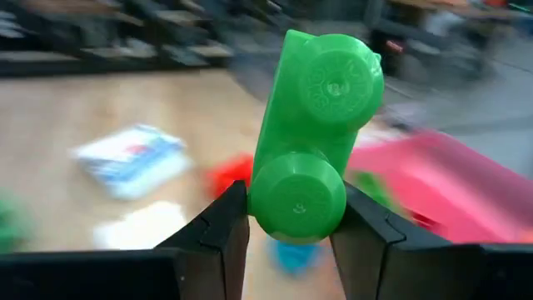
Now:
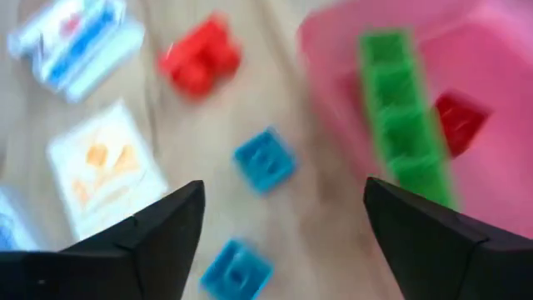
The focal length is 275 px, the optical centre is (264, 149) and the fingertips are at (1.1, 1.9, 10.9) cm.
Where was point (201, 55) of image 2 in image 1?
[236, 172]
